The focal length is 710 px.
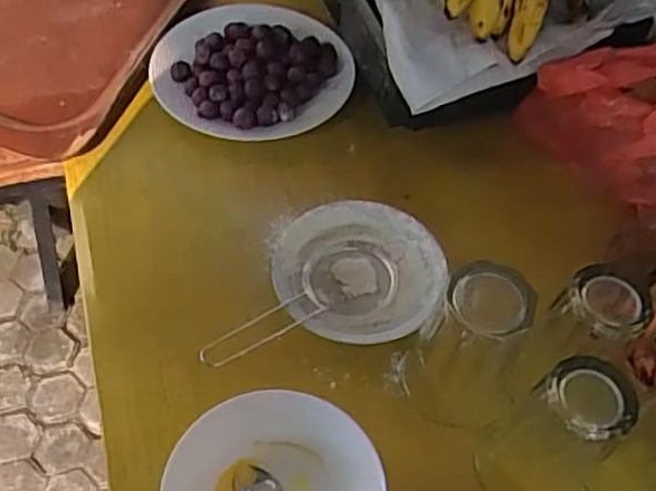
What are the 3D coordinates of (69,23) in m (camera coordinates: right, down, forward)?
(-0.279, -0.238, 0.791)

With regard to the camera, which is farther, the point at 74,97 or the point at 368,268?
the point at 74,97

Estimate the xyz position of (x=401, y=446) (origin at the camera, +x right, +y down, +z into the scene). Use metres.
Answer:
(0.058, 0.159, 0.547)

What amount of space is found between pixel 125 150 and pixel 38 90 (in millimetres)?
115

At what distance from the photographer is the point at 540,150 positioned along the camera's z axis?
2.339 ft

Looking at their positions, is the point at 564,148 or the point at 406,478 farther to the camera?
the point at 564,148

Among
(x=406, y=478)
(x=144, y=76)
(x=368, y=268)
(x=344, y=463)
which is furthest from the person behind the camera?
(x=144, y=76)

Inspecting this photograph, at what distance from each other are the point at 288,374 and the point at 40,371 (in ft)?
3.314

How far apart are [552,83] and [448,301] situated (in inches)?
11.11

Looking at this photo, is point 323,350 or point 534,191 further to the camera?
point 534,191

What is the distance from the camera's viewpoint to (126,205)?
25.88 inches

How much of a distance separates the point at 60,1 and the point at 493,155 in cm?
50.7

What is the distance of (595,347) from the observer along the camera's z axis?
0.462 metres

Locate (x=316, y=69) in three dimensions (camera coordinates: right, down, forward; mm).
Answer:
(-12, -175, 732)

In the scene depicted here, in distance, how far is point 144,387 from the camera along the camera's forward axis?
54.9cm

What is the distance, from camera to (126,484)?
498 mm

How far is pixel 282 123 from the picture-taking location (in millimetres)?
697

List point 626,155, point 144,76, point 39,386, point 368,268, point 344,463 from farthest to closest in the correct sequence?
1. point 39,386
2. point 144,76
3. point 626,155
4. point 368,268
5. point 344,463

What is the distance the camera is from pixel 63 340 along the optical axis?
1.424 m

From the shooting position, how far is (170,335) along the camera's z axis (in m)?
0.590

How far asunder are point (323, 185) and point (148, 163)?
169 mm

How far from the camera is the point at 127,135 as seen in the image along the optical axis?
70.6cm

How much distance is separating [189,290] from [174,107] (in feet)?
0.653
